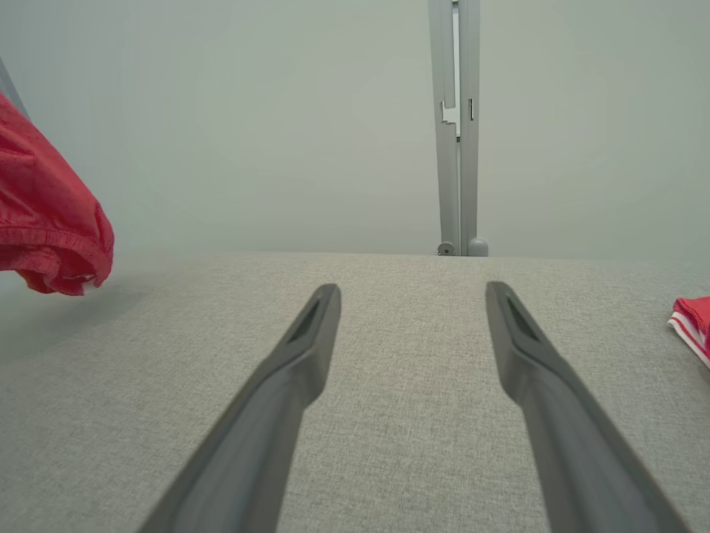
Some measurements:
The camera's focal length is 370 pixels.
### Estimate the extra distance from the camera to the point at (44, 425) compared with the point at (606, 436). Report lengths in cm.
The gap is 21.5cm.

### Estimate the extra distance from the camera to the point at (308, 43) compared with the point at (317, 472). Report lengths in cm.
The gap is 34.3cm.

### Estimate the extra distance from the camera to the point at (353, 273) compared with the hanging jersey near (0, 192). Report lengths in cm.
The gap is 10.6cm.

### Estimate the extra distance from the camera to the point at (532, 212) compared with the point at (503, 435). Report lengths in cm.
The gap is 34.5cm.

